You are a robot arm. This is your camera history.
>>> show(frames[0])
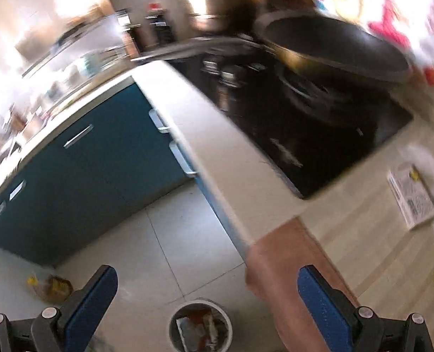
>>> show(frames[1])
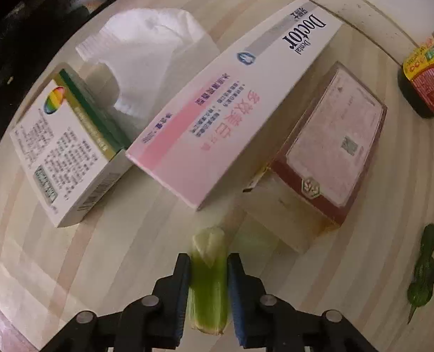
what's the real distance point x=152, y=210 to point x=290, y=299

11 cm

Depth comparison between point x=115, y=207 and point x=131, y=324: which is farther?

point x=115, y=207

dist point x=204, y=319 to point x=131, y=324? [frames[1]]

5 cm

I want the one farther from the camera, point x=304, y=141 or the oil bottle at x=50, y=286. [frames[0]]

the oil bottle at x=50, y=286

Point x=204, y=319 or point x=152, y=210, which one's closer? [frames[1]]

point x=204, y=319

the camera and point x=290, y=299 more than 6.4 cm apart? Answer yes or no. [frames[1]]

yes

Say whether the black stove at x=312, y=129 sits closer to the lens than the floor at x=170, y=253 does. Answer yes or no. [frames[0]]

yes

